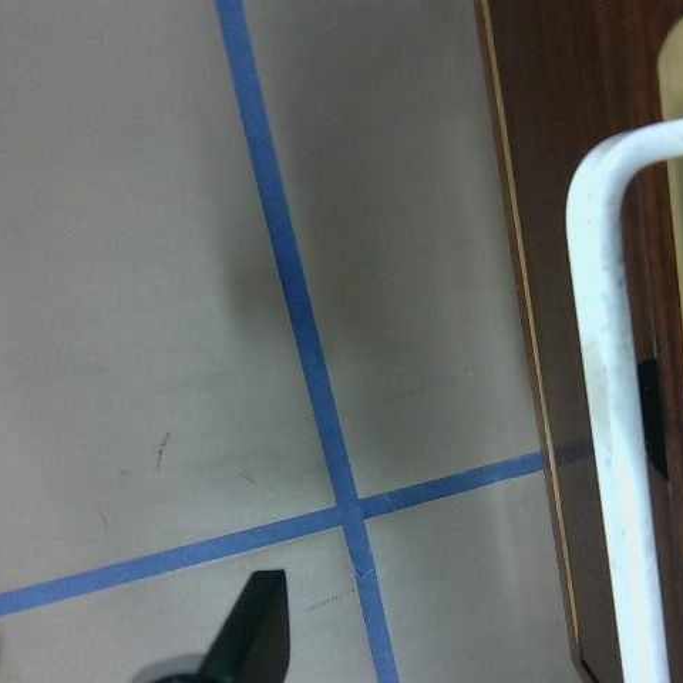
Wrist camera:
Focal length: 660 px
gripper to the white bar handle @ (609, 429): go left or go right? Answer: I'd say right.
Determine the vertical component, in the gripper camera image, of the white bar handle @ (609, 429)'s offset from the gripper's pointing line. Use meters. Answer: Moving 0.040 metres up aligns it.
